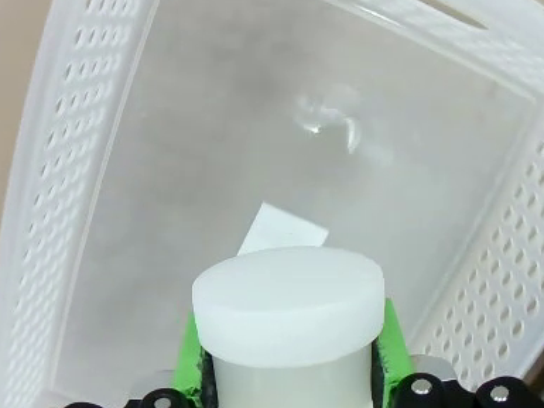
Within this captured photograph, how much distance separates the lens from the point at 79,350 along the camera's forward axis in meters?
0.260

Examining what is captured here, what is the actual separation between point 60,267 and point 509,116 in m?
0.226

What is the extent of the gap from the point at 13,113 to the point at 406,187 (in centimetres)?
18.7

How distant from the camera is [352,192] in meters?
0.234

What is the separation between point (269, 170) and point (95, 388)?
16.3 cm

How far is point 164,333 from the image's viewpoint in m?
0.257

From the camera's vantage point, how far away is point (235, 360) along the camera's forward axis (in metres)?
0.120

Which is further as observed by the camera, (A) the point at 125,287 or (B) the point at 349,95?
(A) the point at 125,287

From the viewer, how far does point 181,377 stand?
0.119 meters

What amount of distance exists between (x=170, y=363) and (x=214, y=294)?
15.5 centimetres

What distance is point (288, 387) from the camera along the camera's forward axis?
118 millimetres

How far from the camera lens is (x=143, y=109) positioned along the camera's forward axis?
0.713 feet

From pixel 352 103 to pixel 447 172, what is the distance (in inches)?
2.25

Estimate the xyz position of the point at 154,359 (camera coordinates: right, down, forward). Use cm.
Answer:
(-6.3, 8.4, 26.2)

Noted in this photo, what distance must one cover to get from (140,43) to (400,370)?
166 mm

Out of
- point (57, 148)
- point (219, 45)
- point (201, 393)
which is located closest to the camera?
point (201, 393)

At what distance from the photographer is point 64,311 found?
25.0 centimetres

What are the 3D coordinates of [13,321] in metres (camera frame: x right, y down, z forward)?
(-0.103, 0.047, 0.184)

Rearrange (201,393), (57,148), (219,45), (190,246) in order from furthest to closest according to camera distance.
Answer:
(190,246) > (219,45) > (57,148) > (201,393)

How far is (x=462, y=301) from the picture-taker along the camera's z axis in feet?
0.778

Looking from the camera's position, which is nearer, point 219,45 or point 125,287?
point 219,45

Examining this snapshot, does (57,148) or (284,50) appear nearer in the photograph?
(57,148)

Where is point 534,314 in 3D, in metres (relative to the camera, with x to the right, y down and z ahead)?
(0.107, 0.045, 0.187)
